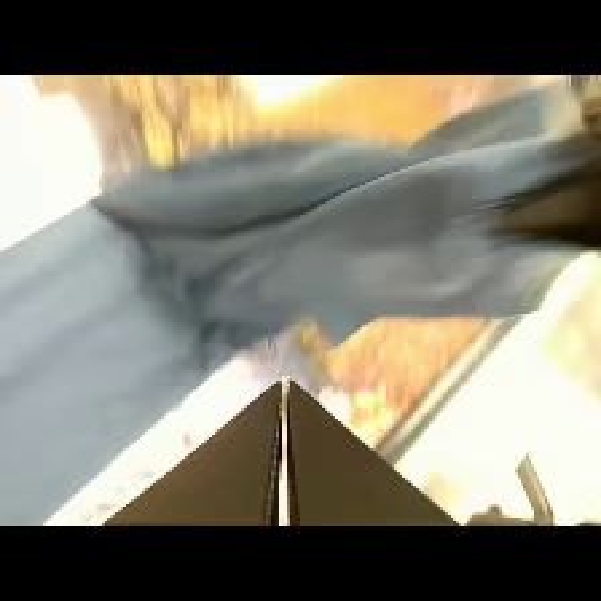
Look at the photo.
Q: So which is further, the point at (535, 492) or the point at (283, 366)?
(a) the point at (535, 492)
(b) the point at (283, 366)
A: (a) the point at (535, 492)
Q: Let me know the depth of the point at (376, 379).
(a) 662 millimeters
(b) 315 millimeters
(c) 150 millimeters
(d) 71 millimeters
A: (a) 662 millimeters
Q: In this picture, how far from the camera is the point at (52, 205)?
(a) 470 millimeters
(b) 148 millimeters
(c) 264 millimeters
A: (a) 470 millimeters
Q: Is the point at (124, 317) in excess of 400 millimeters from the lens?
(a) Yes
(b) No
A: (a) Yes
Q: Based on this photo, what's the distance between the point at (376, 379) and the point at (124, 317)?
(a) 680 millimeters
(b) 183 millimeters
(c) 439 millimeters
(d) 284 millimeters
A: (d) 284 millimeters
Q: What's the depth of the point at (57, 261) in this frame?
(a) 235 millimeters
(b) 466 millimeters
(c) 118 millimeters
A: (b) 466 millimeters
